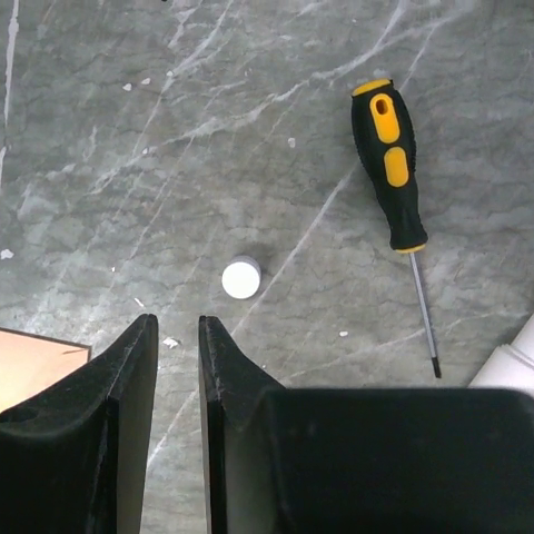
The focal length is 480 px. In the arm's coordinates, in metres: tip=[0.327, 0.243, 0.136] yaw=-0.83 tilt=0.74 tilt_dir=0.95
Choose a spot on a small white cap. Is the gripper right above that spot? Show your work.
Small white cap: pixel (241, 273)
Where the gripper would land: (224, 270)
Offset right in the image: about 0.009 m
Offset up in the image: about 0.000 m
Image right, in the arm's axes = (cos(yaw), sin(yaw)) = (cos(-0.83), sin(-0.83)) = (0.675, -0.738)
Image up, in the arm's axes = (-sin(yaw), cos(yaw)) = (0.738, 0.675)
Move = offset right * image right + offset up * image up = 0.009 * (0.675, -0.738) + 0.000 * (0.738, 0.675) = (0.006, -0.007) m
New position = tip + move = (0.327, 0.243) + (0.006, -0.007) = (0.333, 0.236) m
Distance to move = sqrt(0.006^2 + (-0.007)^2) = 0.009 m
Lined up (within 0.02 m)? 0.009 < 0.02, so yes
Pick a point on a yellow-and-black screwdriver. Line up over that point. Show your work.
Yellow-and-black screwdriver: pixel (383, 130)
Where the gripper would land: (224, 270)
Offset right in the image: about 0.074 m
Offset up in the image: about 0.069 m
Image right, in the arm's axes = (cos(yaw), sin(yaw)) = (cos(-0.83), sin(-0.83)) = (0.675, -0.738)
Image up, in the arm's axes = (-sin(yaw), cos(yaw)) = (0.738, 0.675)
Move = offset right * image right + offset up * image up = 0.074 * (0.675, -0.738) + 0.069 * (0.738, 0.675) = (0.101, -0.008) m
New position = tip + move = (0.327, 0.243) + (0.101, -0.008) = (0.428, 0.235) m
Distance to move = sqrt(0.101^2 + (-0.008)^2) = 0.101 m
Lined up before the move (within 0.02 m)? 0.101 >= 0.02, so no
